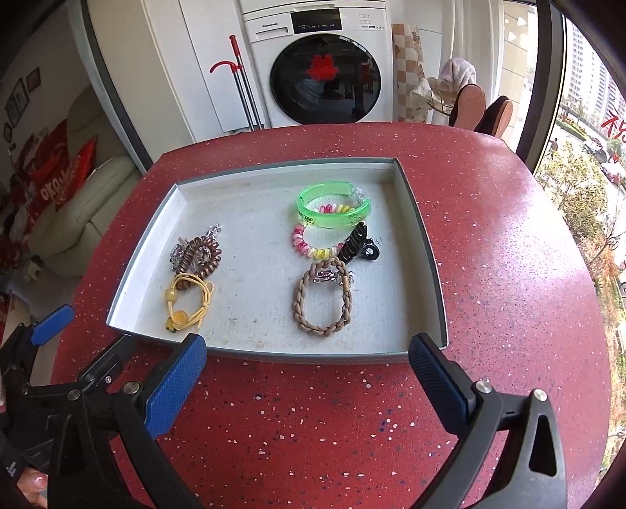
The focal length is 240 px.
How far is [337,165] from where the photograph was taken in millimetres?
258

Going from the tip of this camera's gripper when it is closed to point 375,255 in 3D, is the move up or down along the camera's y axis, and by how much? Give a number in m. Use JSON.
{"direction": "up", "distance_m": 0.047}

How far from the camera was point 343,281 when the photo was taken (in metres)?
0.18

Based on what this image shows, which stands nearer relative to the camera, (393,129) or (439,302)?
(439,302)

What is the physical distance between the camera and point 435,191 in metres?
0.25

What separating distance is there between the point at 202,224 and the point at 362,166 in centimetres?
20.2

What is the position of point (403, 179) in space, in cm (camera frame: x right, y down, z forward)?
(9.9, -9.0, 22.1)

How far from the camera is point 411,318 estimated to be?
0.17 meters

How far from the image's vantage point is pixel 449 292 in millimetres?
183

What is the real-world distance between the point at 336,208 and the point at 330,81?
3.165ft

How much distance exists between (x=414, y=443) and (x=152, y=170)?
0.61 meters

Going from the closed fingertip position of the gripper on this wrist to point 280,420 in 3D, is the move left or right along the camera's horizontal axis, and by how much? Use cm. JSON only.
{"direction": "left", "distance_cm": 2.0}

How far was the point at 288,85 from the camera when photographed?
0.86 meters

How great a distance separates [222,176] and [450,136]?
39.0 centimetres

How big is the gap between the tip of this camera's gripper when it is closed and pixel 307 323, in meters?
0.05

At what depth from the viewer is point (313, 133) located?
0.37 meters

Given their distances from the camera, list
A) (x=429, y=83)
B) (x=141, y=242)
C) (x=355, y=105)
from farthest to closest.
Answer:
1. (x=355, y=105)
2. (x=429, y=83)
3. (x=141, y=242)

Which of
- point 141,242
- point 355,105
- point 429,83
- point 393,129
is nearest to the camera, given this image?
point 141,242

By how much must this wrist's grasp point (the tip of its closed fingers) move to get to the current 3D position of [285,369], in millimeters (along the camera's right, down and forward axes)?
(-17, 41, 41)

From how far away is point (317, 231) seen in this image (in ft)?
0.77

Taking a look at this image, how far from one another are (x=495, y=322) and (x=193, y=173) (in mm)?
466

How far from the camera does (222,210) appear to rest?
27.8 centimetres

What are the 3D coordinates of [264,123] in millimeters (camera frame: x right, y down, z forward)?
(-208, -716, 1037)

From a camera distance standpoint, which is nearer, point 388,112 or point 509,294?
point 509,294

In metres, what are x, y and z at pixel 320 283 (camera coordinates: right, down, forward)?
(0.012, 0.014, 0.203)

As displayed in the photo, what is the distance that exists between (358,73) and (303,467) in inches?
47.45
